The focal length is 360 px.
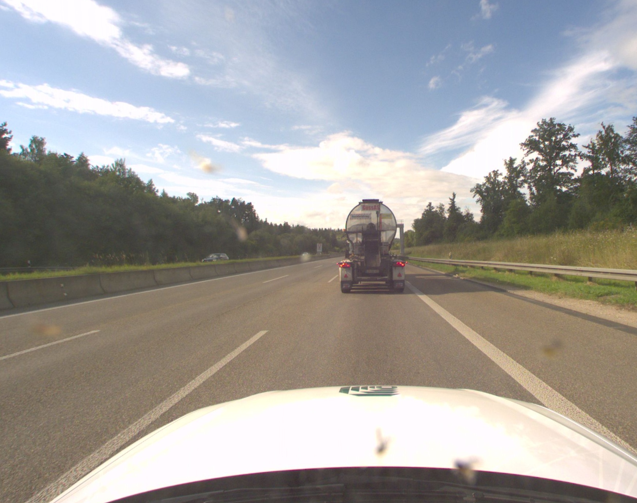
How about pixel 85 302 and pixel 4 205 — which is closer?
pixel 85 302

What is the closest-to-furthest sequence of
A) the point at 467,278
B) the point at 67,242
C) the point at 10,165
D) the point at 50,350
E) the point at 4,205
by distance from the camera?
the point at 50,350 < the point at 467,278 < the point at 4,205 < the point at 10,165 < the point at 67,242

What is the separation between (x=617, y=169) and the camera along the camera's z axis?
58329 millimetres

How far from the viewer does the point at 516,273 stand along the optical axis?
651 inches

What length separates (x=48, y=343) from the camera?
6.89 meters

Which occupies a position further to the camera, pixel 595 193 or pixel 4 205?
pixel 595 193

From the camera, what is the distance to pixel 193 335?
23.5ft

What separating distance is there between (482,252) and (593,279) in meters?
20.0

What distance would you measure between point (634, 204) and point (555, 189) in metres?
34.3

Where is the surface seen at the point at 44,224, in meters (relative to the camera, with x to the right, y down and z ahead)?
(-26.75, -2.65, 39.24)

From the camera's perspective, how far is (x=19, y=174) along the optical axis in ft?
123

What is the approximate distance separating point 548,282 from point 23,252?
44.4 m

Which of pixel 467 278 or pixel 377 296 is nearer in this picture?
pixel 377 296

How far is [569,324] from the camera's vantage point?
261 inches

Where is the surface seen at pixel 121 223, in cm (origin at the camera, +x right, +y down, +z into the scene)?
(-2493, -355, 4972)

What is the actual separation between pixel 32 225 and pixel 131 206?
663 inches

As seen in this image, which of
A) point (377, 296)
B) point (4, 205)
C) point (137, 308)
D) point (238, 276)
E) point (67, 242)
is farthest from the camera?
point (67, 242)

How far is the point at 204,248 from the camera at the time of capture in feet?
242

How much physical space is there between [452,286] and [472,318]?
7448 mm

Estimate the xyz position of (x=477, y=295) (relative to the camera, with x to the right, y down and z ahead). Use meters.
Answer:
(5.45, 1.49, 11.47)

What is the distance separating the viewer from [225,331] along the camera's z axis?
7.40m

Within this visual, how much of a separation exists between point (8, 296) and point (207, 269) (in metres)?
12.8

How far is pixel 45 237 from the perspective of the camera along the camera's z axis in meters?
41.5
